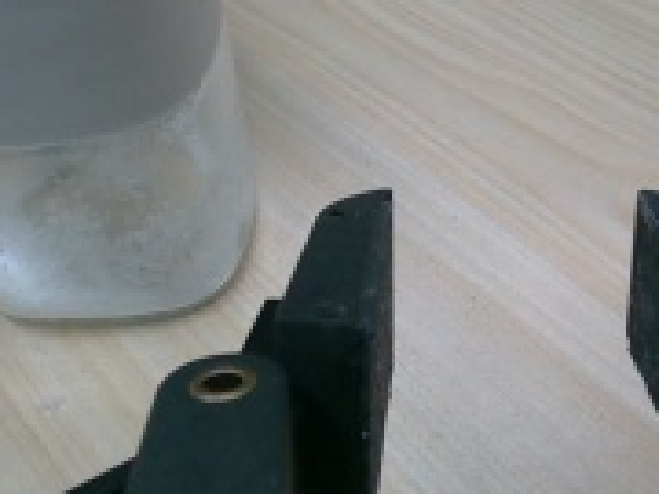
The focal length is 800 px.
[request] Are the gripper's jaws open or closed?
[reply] Open
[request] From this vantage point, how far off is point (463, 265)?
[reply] I'd say 227 mm.
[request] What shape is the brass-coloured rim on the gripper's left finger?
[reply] It is a round ring with a hole in the middle.
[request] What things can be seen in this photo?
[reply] A grey and cloudy, translucent container, a pale wood-grain surface and the two dark fingers of a gripper are in view.
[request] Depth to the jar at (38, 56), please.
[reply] Somewhere near 154 mm.
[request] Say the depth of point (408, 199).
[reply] The camera is 246 mm from point (408, 199).
